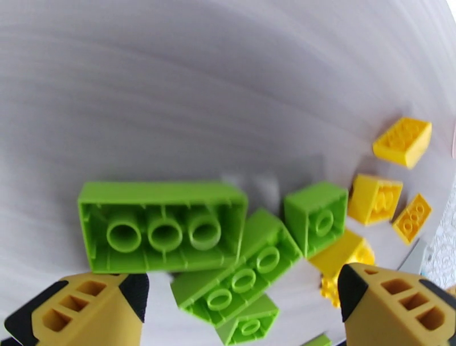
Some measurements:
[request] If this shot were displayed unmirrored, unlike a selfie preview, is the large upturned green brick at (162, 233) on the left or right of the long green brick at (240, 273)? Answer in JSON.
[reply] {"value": "left"}
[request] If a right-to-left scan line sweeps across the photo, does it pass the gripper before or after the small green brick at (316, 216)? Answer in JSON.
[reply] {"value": "after"}
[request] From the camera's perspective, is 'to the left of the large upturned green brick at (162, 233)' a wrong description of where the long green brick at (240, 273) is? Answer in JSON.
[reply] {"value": "yes"}
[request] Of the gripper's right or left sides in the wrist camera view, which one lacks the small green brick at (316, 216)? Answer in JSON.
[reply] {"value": "left"}
